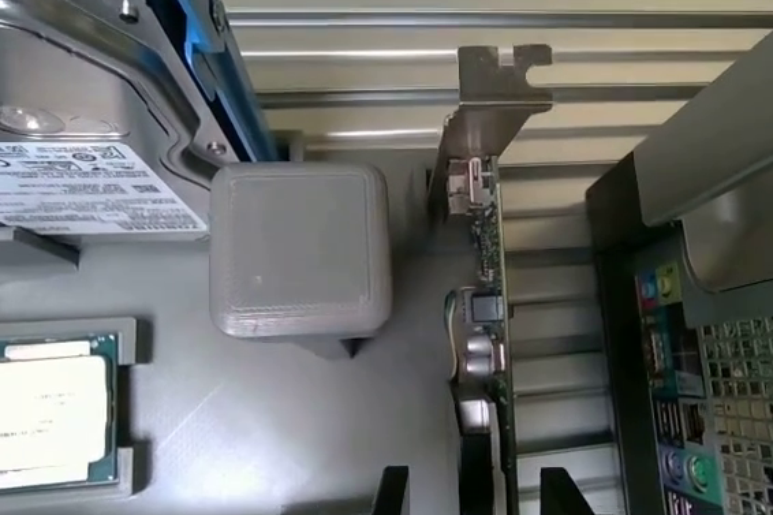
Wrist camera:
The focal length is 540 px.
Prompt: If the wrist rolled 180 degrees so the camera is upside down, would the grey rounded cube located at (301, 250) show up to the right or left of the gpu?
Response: Right.

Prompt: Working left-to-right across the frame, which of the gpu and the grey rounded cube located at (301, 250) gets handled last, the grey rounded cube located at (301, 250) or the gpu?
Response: The gpu.

